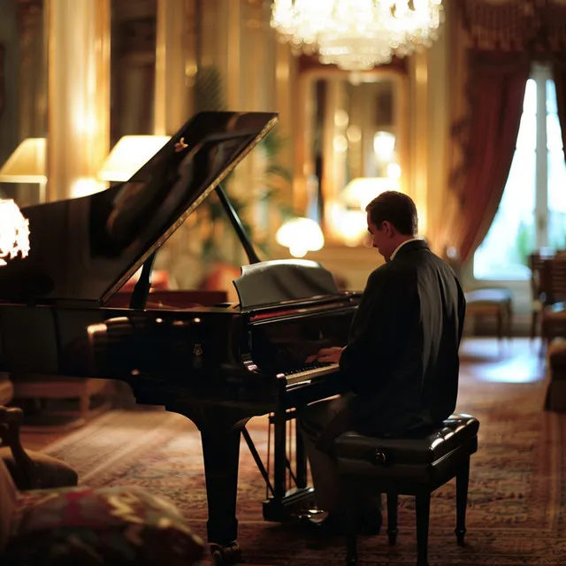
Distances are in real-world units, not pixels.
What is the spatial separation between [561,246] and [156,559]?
959 centimetres

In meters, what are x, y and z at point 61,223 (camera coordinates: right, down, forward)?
(-0.91, -0.24, 4.14)

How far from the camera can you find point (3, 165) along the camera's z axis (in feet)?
21.3

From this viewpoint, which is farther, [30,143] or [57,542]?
[30,143]

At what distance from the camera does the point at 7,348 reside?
388 cm

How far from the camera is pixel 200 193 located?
379cm

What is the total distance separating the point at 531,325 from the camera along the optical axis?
11.0m

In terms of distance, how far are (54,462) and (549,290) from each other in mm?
6653

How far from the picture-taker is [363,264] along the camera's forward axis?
1110 cm

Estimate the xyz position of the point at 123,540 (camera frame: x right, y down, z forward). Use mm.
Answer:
(-366, 591, 2322)

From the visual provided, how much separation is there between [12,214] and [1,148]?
7.84ft

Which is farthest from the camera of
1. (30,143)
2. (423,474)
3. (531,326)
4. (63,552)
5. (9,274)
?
(531,326)

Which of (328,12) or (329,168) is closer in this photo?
(328,12)

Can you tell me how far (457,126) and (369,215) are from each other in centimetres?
768

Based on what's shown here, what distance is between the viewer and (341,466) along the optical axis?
3.47 m

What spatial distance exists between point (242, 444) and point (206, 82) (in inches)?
205

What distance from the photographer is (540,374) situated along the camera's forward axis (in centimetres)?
855

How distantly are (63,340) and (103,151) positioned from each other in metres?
4.49

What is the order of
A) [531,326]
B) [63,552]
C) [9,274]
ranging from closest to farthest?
[63,552] < [9,274] < [531,326]

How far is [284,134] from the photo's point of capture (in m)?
11.1

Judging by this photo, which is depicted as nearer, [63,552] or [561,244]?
[63,552]

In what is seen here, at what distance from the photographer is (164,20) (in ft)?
30.6

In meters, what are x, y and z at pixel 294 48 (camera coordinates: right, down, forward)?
(0.12, -2.51, 10.83)
